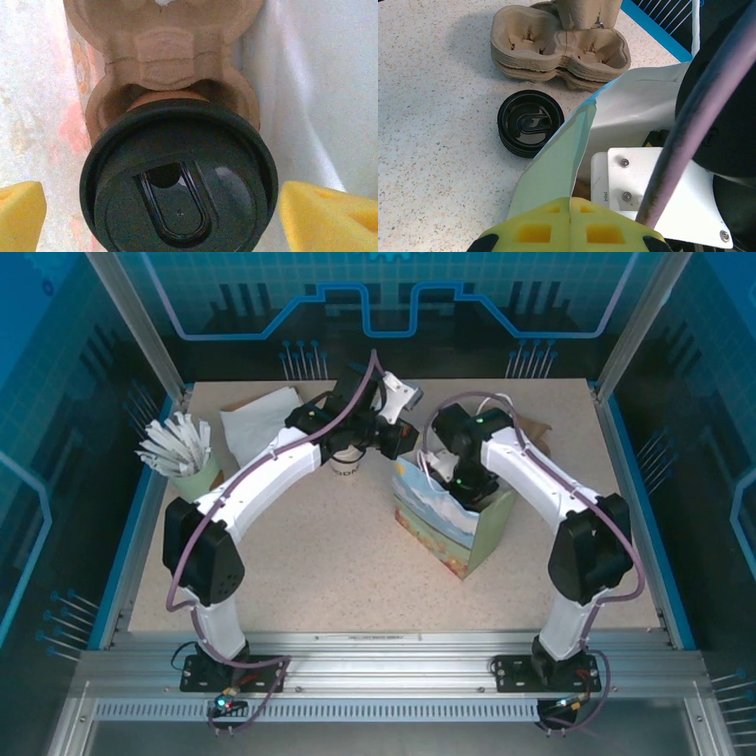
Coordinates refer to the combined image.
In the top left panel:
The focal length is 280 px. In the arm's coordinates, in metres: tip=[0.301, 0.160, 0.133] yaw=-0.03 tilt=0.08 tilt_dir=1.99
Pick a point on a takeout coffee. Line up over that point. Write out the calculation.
Takeout coffee: at (178, 192)
Where the gripper would land: (162, 178)
Gap right in the picture ~ 0.006 m
Gap up in the picture ~ -0.006 m
Picture right, in the arm's axes = (cos(yaw), sin(yaw)) = (cos(-0.03), sin(-0.03)) = (1.000, -0.030)
Picture up, in the arm's axes = (-sin(yaw), cos(yaw)) = (0.030, 1.000)
Move = gap right * picture right + gap up * picture up = 0.006 * (1.000, -0.030) + (-0.006) * (0.030, 1.000) = (0.006, -0.006) m
New position = tip + move = (0.301, 0.160) + (0.006, -0.006) = (0.307, 0.154) m
Length of the move = sqrt(0.006**2 + (-0.006)**2) = 0.008 m
Already lined up (within 0.02 m)? 0.008 < 0.02, so yes
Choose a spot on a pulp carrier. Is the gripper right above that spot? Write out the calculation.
Pulp carrier: at (160, 25)
Where the gripper would land: (162, 178)
Gap right in the picture ~ -0.002 m
Gap up in the picture ~ 0.044 m
Picture right, in the arm's axes = (cos(yaw), sin(yaw)) = (cos(-0.03), sin(-0.03)) = (1.000, -0.030)
Picture up, in the arm's axes = (-sin(yaw), cos(yaw)) = (0.030, 1.000)
Move = gap right * picture right + gap up * picture up = -0.002 * (1.000, -0.030) + 0.044 * (0.030, 1.000) = (-0.001, 0.044) m
New position = tip + move = (0.301, 0.160) + (-0.001, 0.044) = (0.300, 0.204) m
Length of the move = sqrt((-0.001)**2 + 0.044**2) = 0.044 m
Lined up (within 0.02 m)? 0.044 >= 0.02, so no
